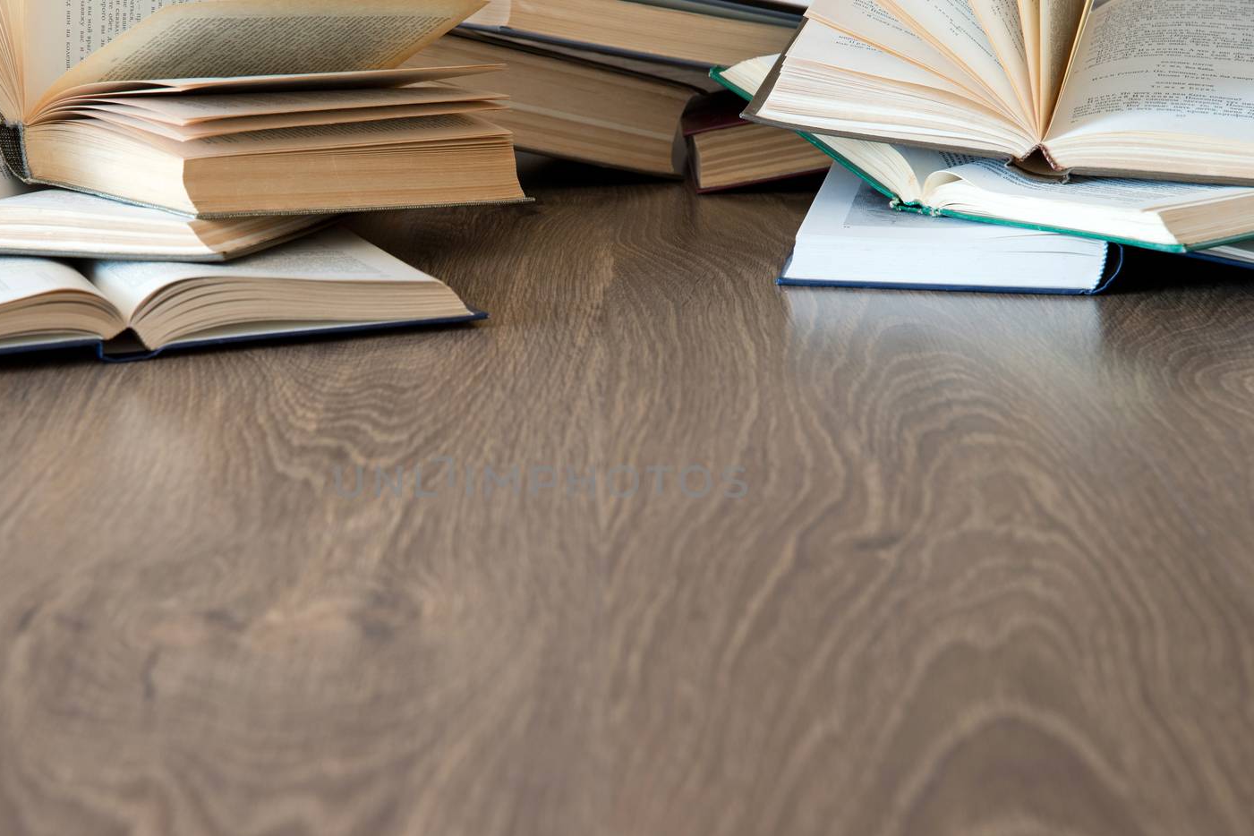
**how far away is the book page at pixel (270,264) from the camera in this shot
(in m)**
0.632 m

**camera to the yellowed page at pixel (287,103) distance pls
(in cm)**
66.0 cm

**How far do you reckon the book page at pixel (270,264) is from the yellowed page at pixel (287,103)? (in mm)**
65 mm

